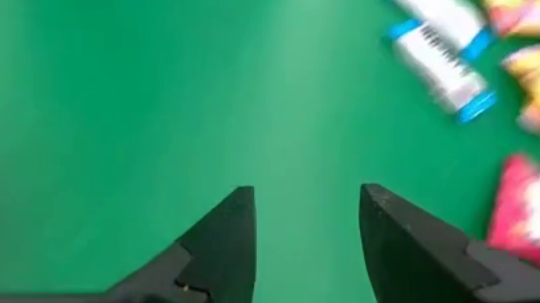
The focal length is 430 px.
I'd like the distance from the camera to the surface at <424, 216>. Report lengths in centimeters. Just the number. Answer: 8.7
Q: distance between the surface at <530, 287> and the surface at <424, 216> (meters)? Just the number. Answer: 0.028
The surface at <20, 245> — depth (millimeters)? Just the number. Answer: 241
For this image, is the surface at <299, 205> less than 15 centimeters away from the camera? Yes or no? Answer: no
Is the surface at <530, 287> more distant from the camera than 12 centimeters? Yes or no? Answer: no
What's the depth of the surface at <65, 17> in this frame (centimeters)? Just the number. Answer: 29.6
